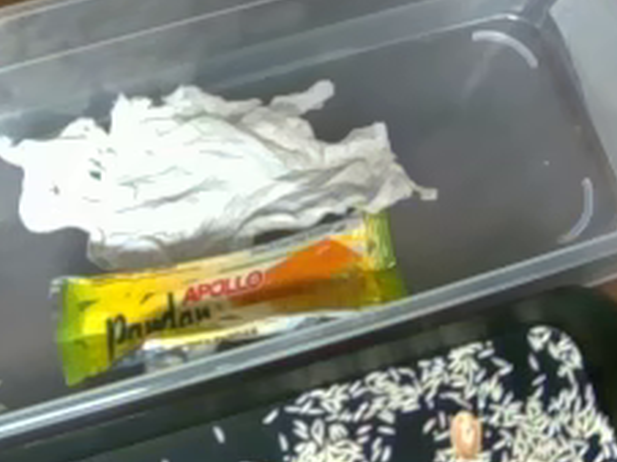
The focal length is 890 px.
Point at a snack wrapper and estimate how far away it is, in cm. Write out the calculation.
Pixel: (154, 318)
Edge pixels: (58, 334), (394, 261)
Size in pixels = sqrt((394 - 58)^2 + (334 - 261)^2) = 344 px
Physical size ≈ 13.5 cm
Depth = focal length * physical size / size in pixels = 890 * 13.5 / 344 = 34.9 cm
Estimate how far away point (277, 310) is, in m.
0.34
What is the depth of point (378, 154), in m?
0.36
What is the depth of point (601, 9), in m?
0.35
